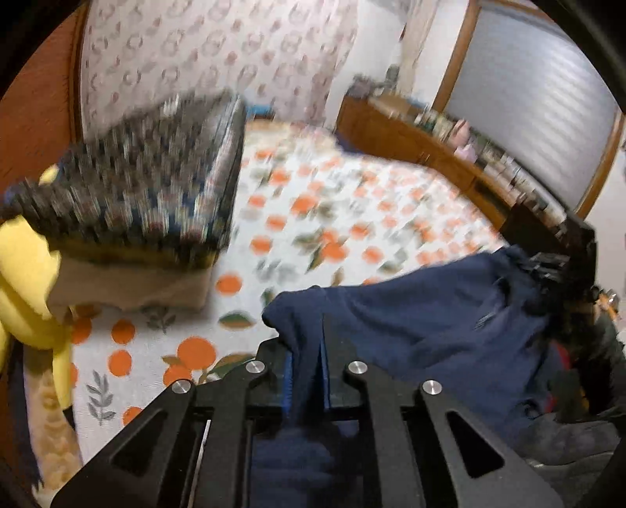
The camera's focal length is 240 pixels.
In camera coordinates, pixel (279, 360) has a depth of 0.087 m.
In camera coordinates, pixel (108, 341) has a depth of 0.121 m.
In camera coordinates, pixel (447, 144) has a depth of 1.341 m.
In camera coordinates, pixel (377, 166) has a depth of 0.425 m.
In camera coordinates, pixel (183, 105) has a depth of 0.231 m.
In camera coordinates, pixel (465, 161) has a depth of 1.135 m.
